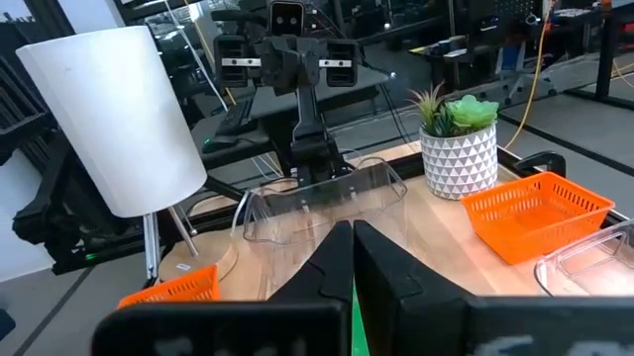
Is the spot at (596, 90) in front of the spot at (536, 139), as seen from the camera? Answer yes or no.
No

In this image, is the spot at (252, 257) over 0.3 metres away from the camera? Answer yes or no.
Yes

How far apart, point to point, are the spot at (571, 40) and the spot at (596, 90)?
Roughly 0.64 metres

